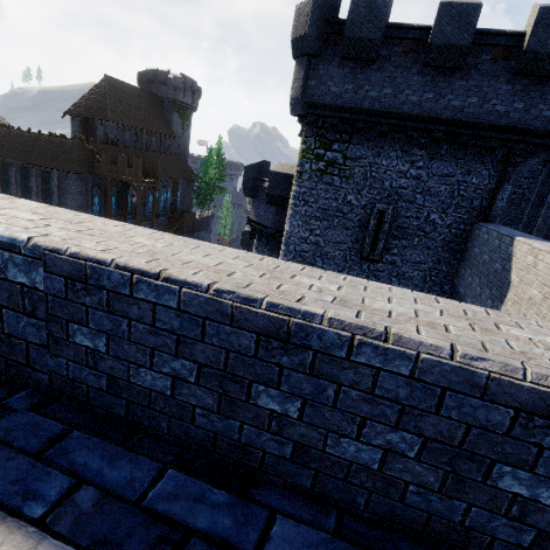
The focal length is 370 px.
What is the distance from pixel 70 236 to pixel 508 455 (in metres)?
2.58

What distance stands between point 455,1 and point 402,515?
16589 millimetres

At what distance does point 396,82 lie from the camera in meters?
15.1

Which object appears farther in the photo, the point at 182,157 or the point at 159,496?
the point at 182,157

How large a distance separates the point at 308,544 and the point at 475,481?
817 mm

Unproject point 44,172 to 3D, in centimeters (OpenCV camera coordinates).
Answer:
(-2549, -1117, 4188)

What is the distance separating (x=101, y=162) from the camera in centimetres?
4163

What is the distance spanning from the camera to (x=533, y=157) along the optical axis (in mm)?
14597

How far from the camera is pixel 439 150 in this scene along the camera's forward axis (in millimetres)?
15481

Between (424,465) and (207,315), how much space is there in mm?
1247

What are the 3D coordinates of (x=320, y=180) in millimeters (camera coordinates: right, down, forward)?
(1972, -4056, 17004)

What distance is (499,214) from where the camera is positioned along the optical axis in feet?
49.6

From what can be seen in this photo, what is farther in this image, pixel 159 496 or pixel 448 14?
pixel 448 14

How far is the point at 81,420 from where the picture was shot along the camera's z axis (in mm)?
2162

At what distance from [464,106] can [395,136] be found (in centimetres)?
248

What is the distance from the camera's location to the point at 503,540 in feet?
5.36

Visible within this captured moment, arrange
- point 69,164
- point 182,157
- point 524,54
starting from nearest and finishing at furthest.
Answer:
point 524,54 < point 69,164 < point 182,157

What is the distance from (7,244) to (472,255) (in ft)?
48.3

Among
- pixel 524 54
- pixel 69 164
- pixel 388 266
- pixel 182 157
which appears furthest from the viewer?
pixel 182 157

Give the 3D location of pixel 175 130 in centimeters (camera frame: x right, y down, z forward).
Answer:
(-1622, -2314, 6293)

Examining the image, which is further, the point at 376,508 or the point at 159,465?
the point at 159,465

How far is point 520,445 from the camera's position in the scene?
1.53 meters

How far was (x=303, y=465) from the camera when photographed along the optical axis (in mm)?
1864
